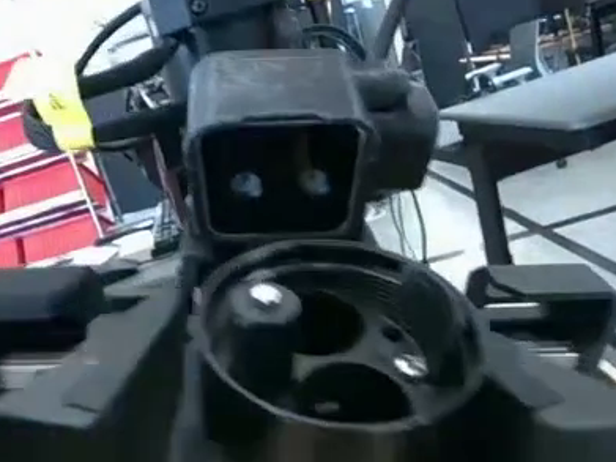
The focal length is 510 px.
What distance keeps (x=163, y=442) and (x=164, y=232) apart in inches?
42.14

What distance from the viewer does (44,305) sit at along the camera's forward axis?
16.1 centimetres

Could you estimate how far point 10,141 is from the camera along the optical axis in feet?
9.76

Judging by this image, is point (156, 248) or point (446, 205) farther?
point (446, 205)

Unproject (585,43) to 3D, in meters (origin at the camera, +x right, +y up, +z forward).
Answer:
(1.883, 1.292, 3.754)

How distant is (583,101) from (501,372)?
3.335ft

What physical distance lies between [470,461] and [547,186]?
358.8 centimetres

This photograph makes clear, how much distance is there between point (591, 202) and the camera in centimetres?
295.3

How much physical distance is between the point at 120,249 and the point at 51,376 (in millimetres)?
1132

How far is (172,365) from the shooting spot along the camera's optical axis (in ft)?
0.30

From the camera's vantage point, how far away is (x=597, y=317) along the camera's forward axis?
0.17m

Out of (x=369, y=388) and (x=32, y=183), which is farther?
(x=32, y=183)

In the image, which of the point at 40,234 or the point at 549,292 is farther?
the point at 40,234

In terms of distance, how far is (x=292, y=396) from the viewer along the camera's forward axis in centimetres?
9.1

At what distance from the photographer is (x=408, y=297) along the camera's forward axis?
0.321 feet

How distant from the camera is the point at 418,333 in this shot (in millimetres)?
94

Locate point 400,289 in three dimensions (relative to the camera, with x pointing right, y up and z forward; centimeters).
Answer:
(1.7, -1.1, 10.3)

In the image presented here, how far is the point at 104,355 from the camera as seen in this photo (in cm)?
6.8

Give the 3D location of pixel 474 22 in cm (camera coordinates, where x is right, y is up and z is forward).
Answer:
(33.7, 42.7, 108.8)

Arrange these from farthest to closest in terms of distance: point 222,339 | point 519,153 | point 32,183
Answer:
1. point 32,183
2. point 519,153
3. point 222,339

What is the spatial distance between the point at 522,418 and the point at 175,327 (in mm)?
56

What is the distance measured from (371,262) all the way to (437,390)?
0.091ft

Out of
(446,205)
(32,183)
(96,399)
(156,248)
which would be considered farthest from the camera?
(446,205)
